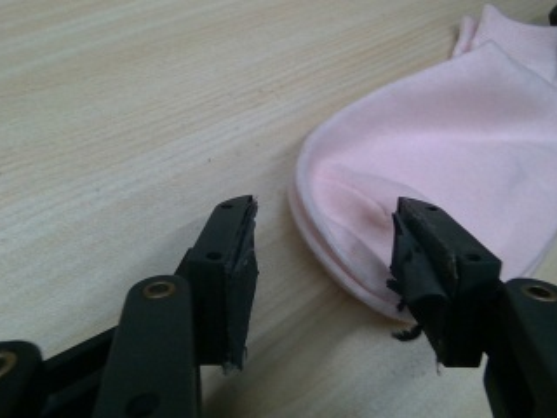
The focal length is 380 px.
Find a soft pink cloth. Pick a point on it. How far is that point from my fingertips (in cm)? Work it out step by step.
Where the fingertips would meet: pixel (324, 234), depth ≈ 11.4 cm
Soft pink cloth: pixel (491, 140), depth ≈ 14.6 cm
Ahead = object depth - fingertip depth = 14.6 - 11.4 = 3.2 cm
Right of the fingertips ≈ 6.8 cm
Down from the fingertips ≈ -3.4 cm
Straight-line distance = √(ahead² + right² + down²) = √(3.2² + 6.8² + (-3.4)²) = 8.2 cm
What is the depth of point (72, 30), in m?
0.132
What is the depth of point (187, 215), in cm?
11.4
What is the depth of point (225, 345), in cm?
7.2
